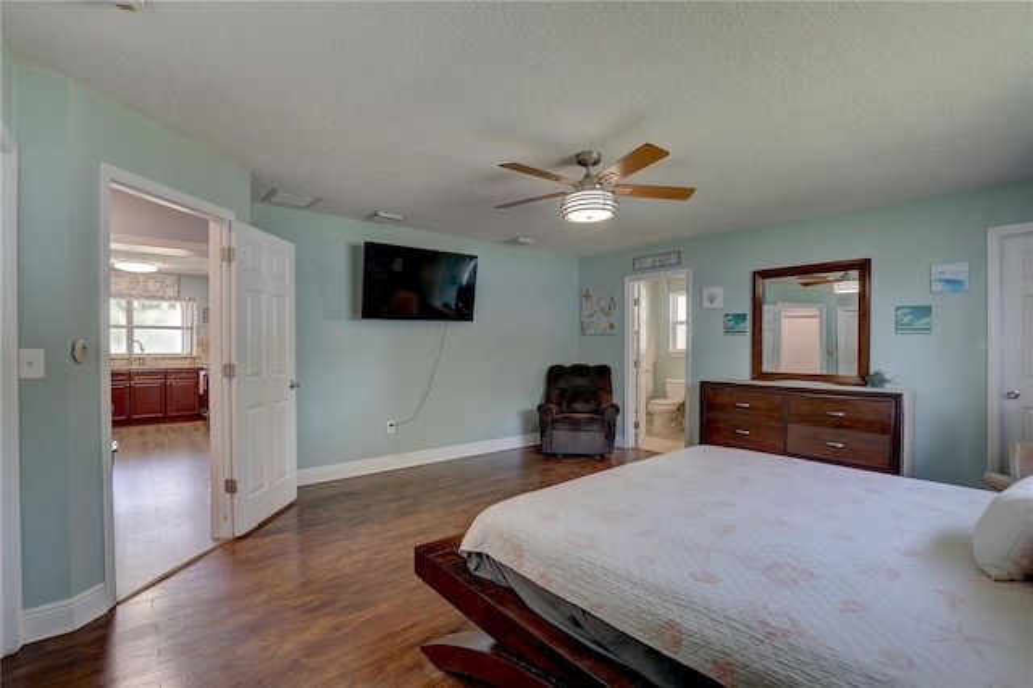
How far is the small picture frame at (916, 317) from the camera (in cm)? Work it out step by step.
Edges: (894, 319), (933, 319)
Physical size ≈ 29.5 cm
Apparent size = 933 − 894 = 39 px
Focal length ≈ 460 px
Depth = focal length × physical size / apparent size = 460 × 29.5 / 39 = 347.9 cm
